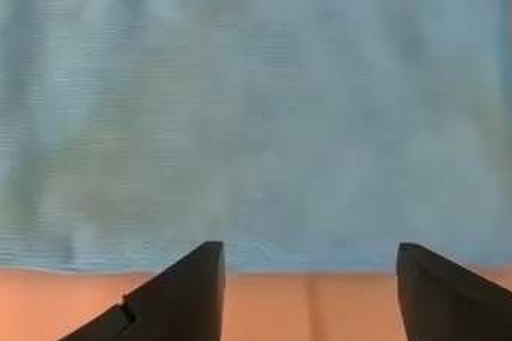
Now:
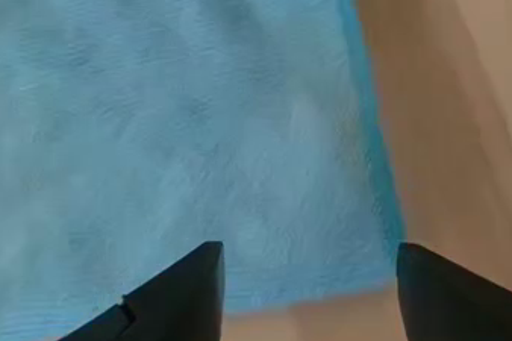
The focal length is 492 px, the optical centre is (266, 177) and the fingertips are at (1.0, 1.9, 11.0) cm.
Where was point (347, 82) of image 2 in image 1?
[501, 111]
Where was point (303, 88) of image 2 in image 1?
[466, 110]
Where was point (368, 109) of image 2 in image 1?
out of view
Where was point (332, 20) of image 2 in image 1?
[493, 60]
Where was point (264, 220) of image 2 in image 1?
[428, 206]
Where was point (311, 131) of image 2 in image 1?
[469, 144]
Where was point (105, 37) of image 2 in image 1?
[302, 44]
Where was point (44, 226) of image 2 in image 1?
[242, 183]
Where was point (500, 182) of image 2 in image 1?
out of view
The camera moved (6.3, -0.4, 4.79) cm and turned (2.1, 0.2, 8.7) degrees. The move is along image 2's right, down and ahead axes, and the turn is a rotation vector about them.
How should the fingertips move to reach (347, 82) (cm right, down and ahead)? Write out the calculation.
Same point in image 1: (501, 111)
Lens distortion: small
Corrected for the turn = (501, 111) rotated by (-2.1, -0.2, -8.7) degrees = (486, 95)
Disparity in x = 486 - 347 = 139 px
Pixels from centre = 486 - 266 = 220 px
Depth = (focal length * move right - pixels from centre * move ahead) / disparity = (492 * 6.3 - 220 * 4.79) / 139 = (3099.6 - 1053.8) / 139 = 2045.8 / 139 = 14.7 cm
Right of the camera = (x - centre x) * depth / focal length = (347 - 266) * 14.7 / 492 = 2.4 cm
Down from the camera = (y - centre y) * depth / focal length = (82 - 177) * 14.7 / 492 = -2.8 cm
Offset = (right, down, depth) - fingertips = (2.4, -2.8, 14.7) - (1.0, 1.9, 11.0) = (1.4, -4.7, 3.7) cm
Between the fingers? no
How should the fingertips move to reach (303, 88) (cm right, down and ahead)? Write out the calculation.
Same point in image 1: (466, 110)
Lens distortion: small
Corrected for the turn = (466, 110) rotated by (-2.1, -0.2, -8.7) degrees = (452, 99)
Disparity in x = 452 - 303 = 149 px
Pixels from centre = 452 - 266 = 186 px
Depth = (focal length * move right - pixels from centre * move ahead) / disparity = (492 * 6.3 - 186 * 4.79) / 149 = (3099.6 - 890.94) / 149 = 2208.66 / 149 = 14.8 cm
Right of the camera = (x - centre x) * depth / focal length = (303 - 266) * 14.8 / 492 = 1.1 cm
Down from the camera = (y - centre y) * depth / focal length = (88 - 177) * 14.8 / 492 = -2.7 cm
Offset = (right, down, depth) - fingertips = (1.1, -2.7, 14.8) - (1.0, 1.9, 11.0) = (0.1, -4.6, 3.8) cm
Between the fingers? no
